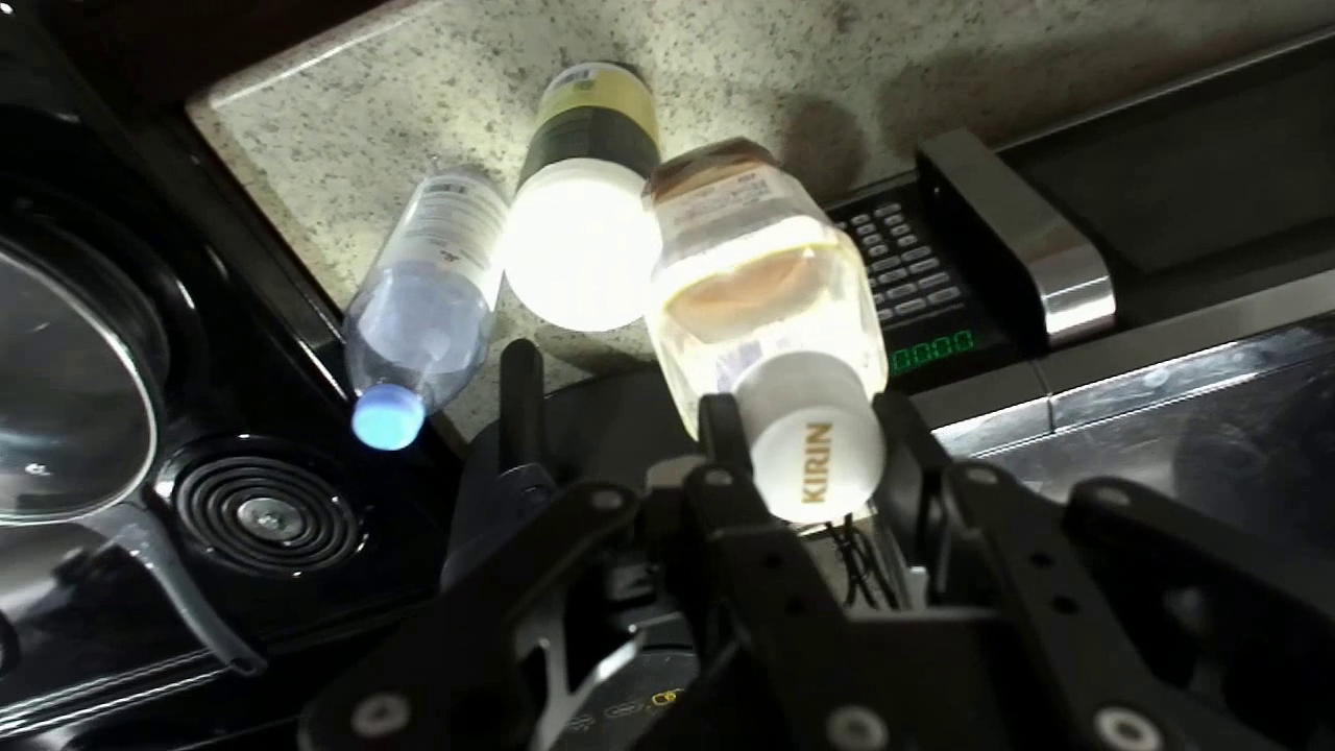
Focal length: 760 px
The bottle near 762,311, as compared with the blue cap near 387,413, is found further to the right in the image.
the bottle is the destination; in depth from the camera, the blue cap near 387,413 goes closer
